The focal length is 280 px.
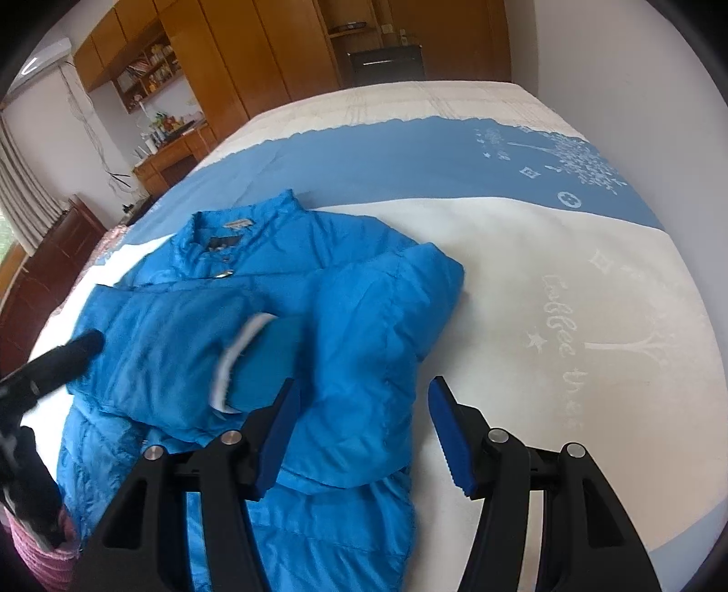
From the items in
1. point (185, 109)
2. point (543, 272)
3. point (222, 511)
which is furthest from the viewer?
point (185, 109)

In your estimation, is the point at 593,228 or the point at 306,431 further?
the point at 593,228

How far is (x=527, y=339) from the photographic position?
0.565ft

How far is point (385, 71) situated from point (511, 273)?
1.705m

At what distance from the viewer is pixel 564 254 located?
0.672ft

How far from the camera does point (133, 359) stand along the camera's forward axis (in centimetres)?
17.8

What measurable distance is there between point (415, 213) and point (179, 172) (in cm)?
274.5

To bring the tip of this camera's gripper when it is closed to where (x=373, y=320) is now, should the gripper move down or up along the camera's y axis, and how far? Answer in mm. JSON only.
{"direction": "up", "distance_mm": 29}

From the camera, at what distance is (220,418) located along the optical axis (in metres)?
0.173

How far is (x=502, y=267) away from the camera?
8.33 inches

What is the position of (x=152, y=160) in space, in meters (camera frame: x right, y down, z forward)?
(-2.020, -1.415, 1.829)

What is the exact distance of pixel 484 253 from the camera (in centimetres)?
22.4

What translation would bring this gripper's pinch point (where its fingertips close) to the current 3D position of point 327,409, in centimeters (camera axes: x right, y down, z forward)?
(-2.3, 2.5, 3.2)

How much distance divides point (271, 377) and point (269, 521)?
98 mm

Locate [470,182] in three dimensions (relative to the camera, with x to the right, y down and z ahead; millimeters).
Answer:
(128, -150, 291)

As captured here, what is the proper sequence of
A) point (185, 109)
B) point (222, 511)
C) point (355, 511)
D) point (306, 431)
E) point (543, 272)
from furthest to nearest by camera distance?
point (185, 109) → point (543, 272) → point (306, 431) → point (355, 511) → point (222, 511)

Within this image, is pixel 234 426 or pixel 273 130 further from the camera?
pixel 273 130

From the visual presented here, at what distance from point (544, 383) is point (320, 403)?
0.483ft

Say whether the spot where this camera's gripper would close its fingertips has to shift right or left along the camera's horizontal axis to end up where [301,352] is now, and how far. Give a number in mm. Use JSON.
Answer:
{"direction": "left", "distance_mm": 44}

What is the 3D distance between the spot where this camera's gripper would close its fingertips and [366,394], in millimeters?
28

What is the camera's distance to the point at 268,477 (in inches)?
2.67

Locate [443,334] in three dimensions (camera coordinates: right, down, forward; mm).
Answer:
(57, 19, 191)

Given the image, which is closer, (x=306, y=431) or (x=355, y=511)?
(x=355, y=511)

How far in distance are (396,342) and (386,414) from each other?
0.042 meters

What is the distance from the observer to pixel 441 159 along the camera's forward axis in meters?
0.335

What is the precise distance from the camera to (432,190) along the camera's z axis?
0.292 metres

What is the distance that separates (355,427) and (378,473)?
30 millimetres
